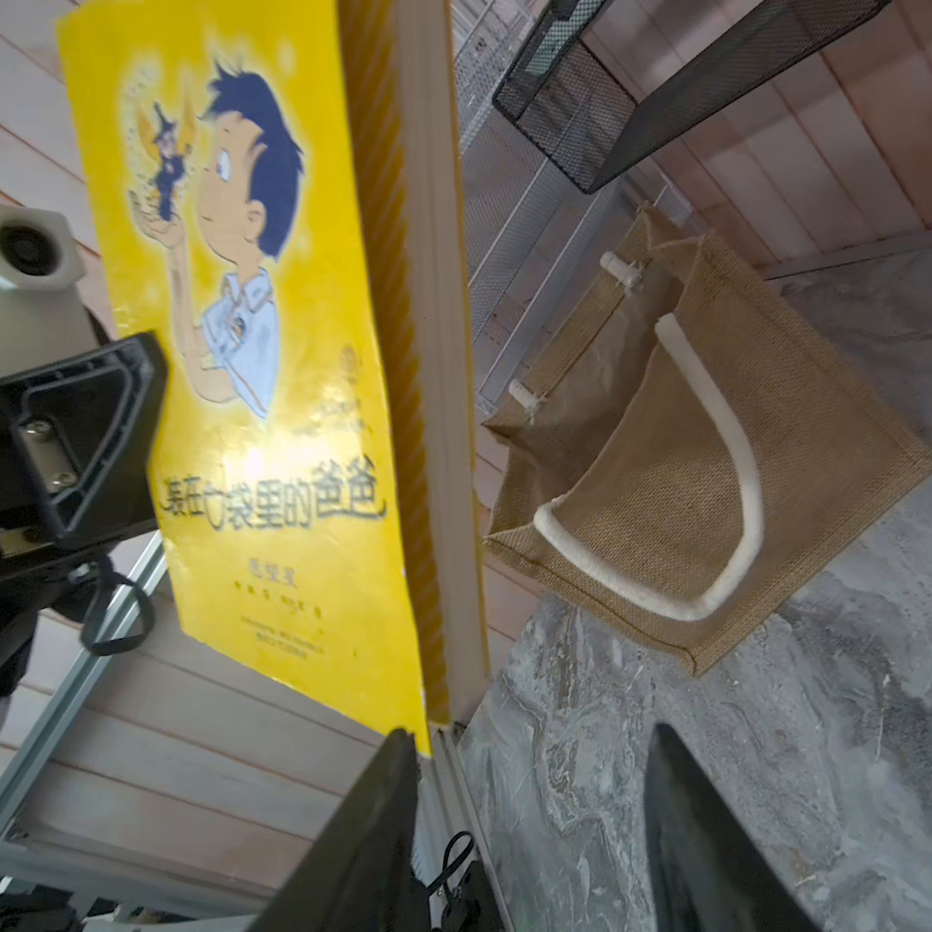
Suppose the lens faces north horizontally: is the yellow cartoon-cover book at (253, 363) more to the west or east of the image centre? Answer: West.
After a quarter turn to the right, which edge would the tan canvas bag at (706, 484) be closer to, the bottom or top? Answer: Bottom.
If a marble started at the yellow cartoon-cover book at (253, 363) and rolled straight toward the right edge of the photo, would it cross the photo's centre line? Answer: Yes.
